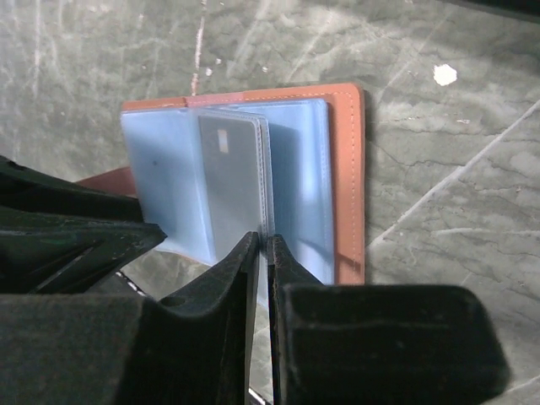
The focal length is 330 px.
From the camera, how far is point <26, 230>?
15.2 centimetres.

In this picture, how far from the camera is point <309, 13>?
13.2 centimetres.

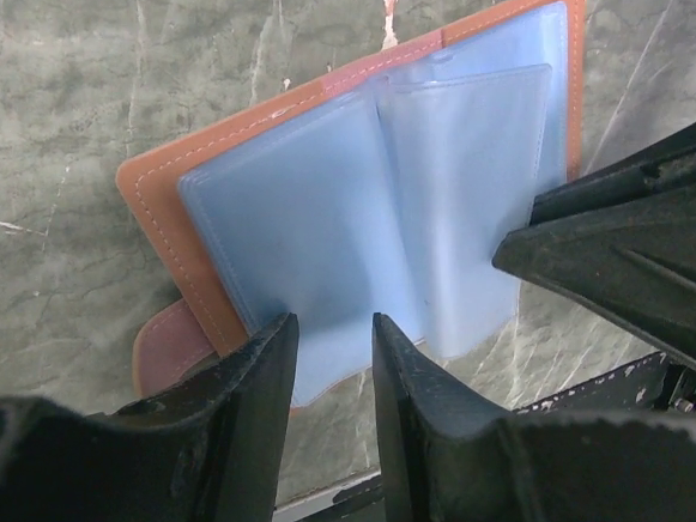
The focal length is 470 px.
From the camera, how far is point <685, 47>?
20.9 centimetres.

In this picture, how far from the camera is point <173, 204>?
12.0 centimetres.

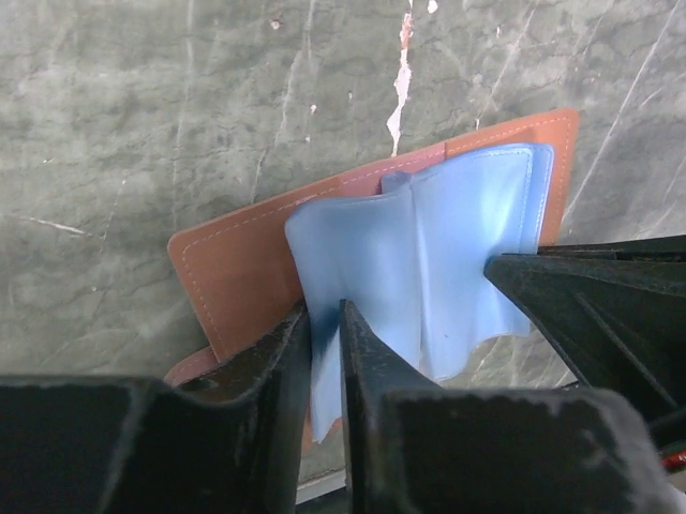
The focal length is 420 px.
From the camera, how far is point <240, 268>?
13.7 centimetres.

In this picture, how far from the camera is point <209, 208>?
12.7 centimetres.

